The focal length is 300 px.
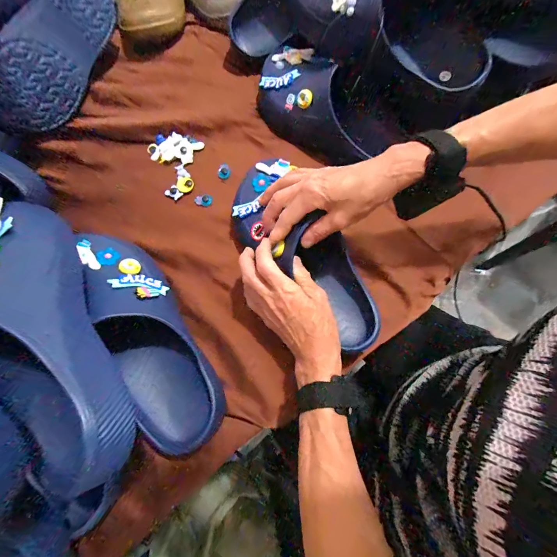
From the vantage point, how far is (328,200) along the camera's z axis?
301mm

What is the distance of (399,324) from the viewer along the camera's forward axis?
407mm

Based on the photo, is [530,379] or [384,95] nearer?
[530,379]

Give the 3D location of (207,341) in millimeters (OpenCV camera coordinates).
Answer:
(-93, 83, 395)

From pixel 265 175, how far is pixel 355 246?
6.20 inches

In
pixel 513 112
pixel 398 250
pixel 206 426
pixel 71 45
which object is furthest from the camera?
pixel 71 45

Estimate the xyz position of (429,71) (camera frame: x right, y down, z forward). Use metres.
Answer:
(0.198, -0.272, 0.393)

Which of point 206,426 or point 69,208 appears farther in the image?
point 69,208

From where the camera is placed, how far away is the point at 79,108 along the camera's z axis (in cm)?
50.1

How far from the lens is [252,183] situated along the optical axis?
40.1cm

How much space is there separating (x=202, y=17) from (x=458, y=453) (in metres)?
0.751

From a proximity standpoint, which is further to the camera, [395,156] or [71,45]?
[71,45]

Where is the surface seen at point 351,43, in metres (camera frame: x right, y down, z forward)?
(0.094, -0.303, 0.386)

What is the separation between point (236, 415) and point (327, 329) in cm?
15.8

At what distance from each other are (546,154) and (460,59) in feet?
0.632

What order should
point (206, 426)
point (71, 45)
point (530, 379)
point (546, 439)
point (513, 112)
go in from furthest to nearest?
point (71, 45), point (206, 426), point (513, 112), point (530, 379), point (546, 439)

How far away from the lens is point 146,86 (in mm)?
533

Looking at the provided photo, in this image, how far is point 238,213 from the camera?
397 millimetres

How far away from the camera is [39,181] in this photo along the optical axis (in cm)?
42.9

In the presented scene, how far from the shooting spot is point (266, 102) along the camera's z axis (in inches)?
18.67

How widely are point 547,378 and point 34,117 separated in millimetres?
693

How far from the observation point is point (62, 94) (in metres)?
0.483

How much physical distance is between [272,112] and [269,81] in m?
0.043
